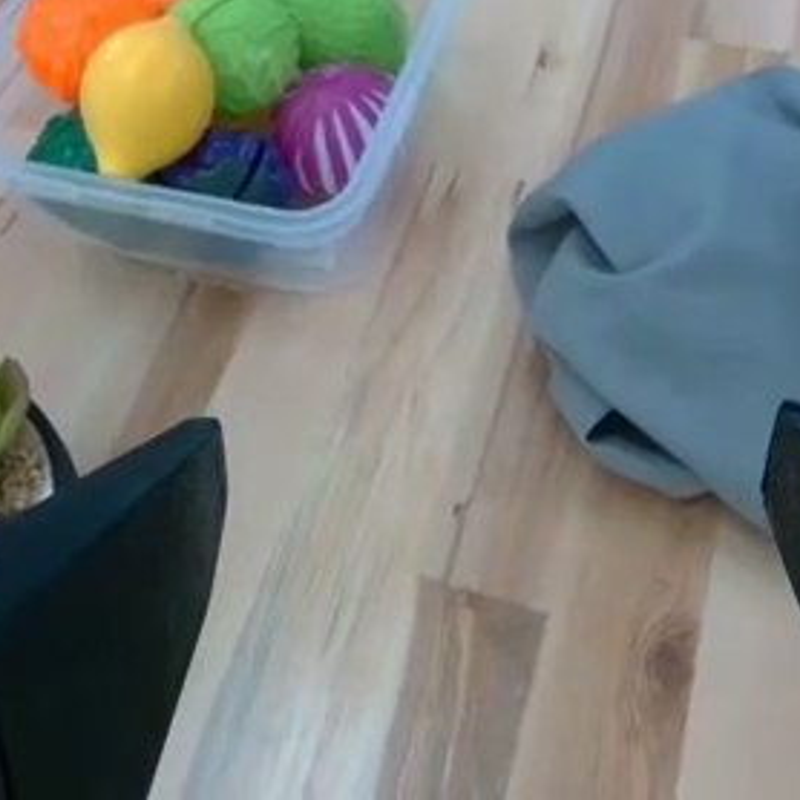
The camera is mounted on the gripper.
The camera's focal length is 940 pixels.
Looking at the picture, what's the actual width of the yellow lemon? 4 cm.
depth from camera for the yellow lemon 30 cm.
